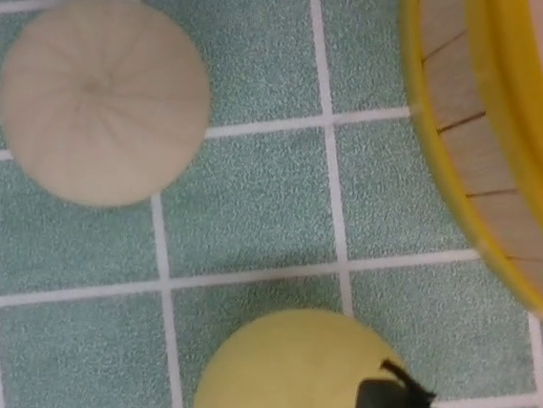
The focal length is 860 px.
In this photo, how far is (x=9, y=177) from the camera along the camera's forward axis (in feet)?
0.71

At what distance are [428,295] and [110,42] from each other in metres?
0.10

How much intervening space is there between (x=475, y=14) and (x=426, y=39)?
1.62 inches

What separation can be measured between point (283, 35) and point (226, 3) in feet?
0.06

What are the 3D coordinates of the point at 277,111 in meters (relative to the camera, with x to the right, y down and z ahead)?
(0.001, -0.024, 0.225)

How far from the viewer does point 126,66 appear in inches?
7.55

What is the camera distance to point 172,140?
0.20m

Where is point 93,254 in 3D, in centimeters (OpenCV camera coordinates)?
(-4.6, 1.3, 21.9)

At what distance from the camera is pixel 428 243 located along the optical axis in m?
0.23

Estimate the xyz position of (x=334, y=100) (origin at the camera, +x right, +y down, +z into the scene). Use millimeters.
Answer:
(16, -26, 227)

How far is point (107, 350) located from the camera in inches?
8.58

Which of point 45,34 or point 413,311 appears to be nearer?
point 45,34

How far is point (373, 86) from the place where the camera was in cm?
22.8

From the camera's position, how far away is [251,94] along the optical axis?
0.23 m

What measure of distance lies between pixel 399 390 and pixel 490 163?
90 millimetres

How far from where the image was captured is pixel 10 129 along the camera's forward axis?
0.19m

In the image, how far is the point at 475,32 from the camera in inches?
6.84

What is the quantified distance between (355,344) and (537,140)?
6.2 centimetres

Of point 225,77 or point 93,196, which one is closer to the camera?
point 93,196

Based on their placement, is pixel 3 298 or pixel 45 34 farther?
pixel 3 298

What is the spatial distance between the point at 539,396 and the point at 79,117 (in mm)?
135
